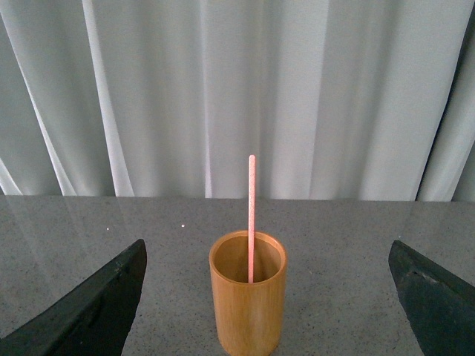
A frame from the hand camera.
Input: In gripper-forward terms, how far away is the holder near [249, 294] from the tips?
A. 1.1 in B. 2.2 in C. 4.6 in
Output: C
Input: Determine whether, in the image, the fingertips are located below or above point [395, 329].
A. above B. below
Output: A
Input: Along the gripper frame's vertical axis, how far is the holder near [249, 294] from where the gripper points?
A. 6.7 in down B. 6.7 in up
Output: A
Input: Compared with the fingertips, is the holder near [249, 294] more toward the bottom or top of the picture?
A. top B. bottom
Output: B
